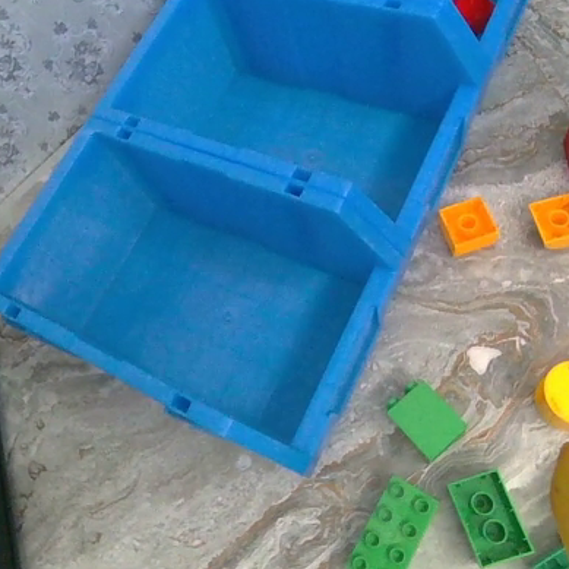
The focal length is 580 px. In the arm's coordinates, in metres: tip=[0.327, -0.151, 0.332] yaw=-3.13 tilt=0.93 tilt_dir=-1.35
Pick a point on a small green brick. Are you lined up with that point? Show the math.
Small green brick: at (398, 524)
Going straight down, the gripper lands at: (393, 524)
Gap right in the image ≈ 0.003 m
Gap up in the image ≈ 0.000 m
Image right, in the arm's axes = (cos(yaw), sin(yaw)) = (cos(-3.13), sin(-3.13)) = (-1.000, -0.012)
Image up, in the arm's axes = (-sin(yaw), cos(yaw)) = (0.012, -1.000)
Move = gap right * image right + gap up * image up = 0.003 * (-1.000, -0.012) + 0.000 * (0.012, -1.000) = (-0.003, 0.000) m
New position = tip + move = (0.327, -0.151) + (-0.003, 0.000) = (0.324, -0.151) m
Distance to move = sqrt((-0.003)^2 + 0.000^2) = 0.003 m
Lined up (within 0.02 m)? 0.003 < 0.02, so yes
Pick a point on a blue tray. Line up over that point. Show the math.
Blue tray: at (212, 247)
Going straight down, the gripper lands at: (393, 524)
Gap right in the image ≈ -0.126 m
Gap up in the image ≈ 0.209 m
Image right, in the arm's axes = (cos(yaw), sin(yaw)) = (cos(-3.13), sin(-3.13)) = (-1.000, -0.012)
Image up, in the arm's axes = (-sin(yaw), cos(yaw)) = (0.012, -1.000)
Move = gap right * image right + gap up * image up = -0.126 * (-1.000, -0.012) + 0.209 * (0.012, -1.000) = (0.129, -0.207) m
New position = tip + move = (0.327, -0.151) + (0.129, -0.207) = (0.456, -0.358) m
Distance to move = sqrt(0.129^2 + (-0.207)^2) = 0.244 m
Already lined up (within 0.02 m)? 0.244 >= 0.02, so no
